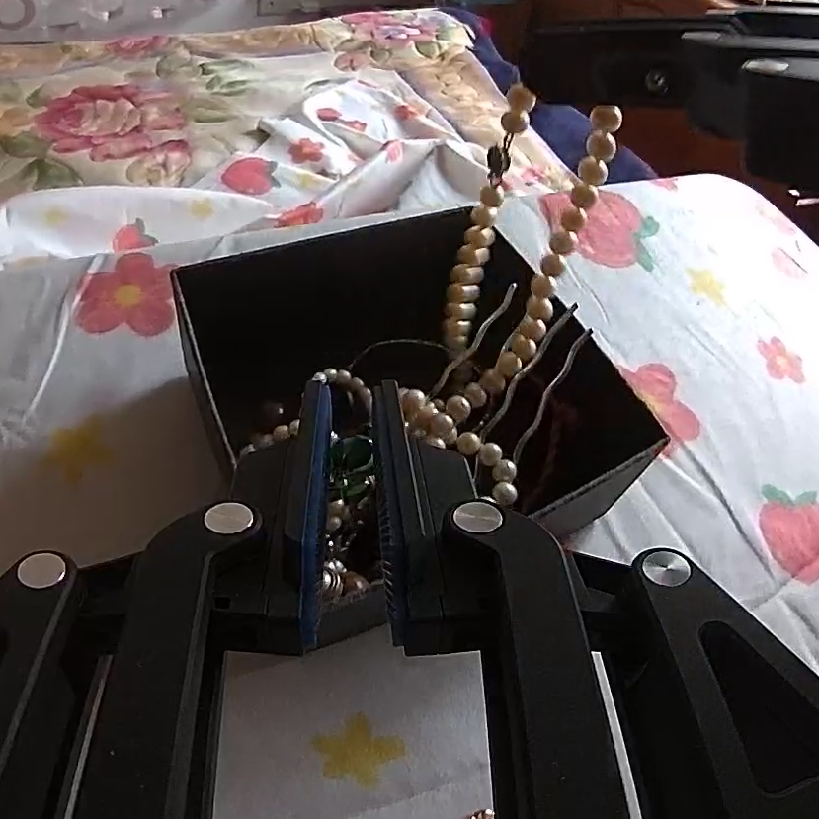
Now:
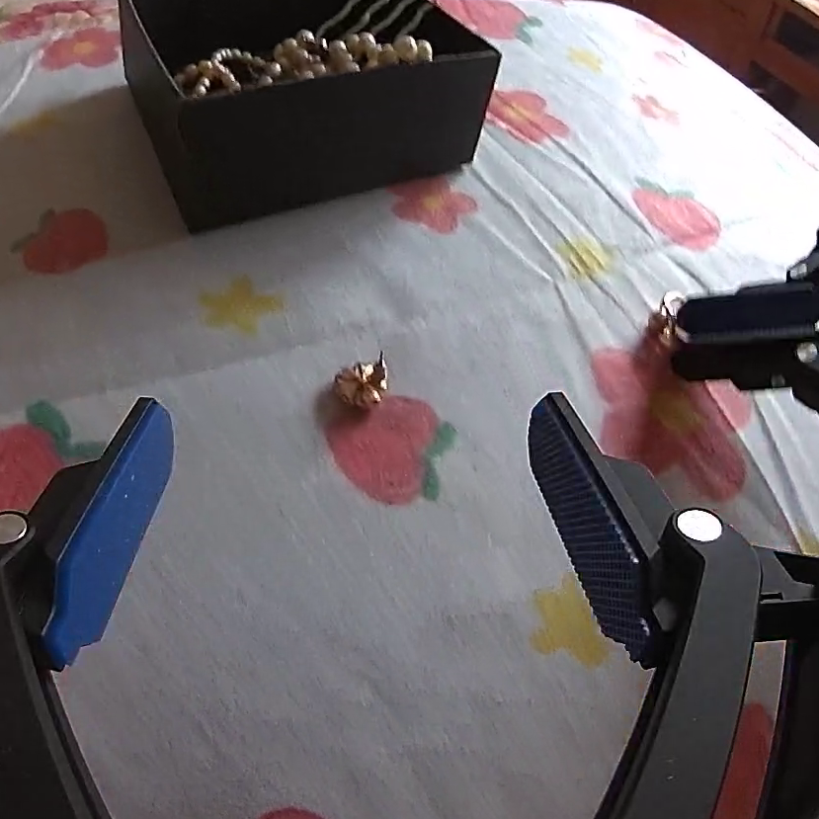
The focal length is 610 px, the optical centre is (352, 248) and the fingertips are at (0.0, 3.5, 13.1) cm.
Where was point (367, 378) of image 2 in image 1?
out of view
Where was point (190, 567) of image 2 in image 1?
out of view
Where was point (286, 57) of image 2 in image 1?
[410, 413]
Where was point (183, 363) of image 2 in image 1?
[300, 818]
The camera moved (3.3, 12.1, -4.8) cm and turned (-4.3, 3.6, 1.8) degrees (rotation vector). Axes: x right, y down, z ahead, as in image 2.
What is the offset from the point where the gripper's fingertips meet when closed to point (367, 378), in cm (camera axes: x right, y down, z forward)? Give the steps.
Match in image 1: out of view, so can't triangulate
Depth ≈ 17.3 cm
Right of the camera = (x − centre x) × depth / focal length = (367 − 352) × 17.3 / 610 = 0.4 cm
Down from the camera = (y − centre y) × depth / focal length = (378 − 248) × 17.3 / 610 = 3.7 cm
From the fingertips = (right, down, depth) − fingertips = (0.4, 3.7, 17.3) − (0.0, 3.5, 13.1) = (0.4, 0.2, 4.2) cm
Between the fingers? no
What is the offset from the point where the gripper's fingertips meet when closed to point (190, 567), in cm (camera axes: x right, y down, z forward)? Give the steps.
Match in image 1: out of view, so can't triangulate
Depth ≈ 13.1 cm
Right of the camera ≈ -4.0 cm
Down from the camera ≈ 7.8 cm
From the fingertips = (right, down, depth) − fingertips = (-4.0, 7.8, 13.1) − (0.0, 3.5, 13.1) = (-4.0, 4.3, 0.0) cm
Between the fingers? no
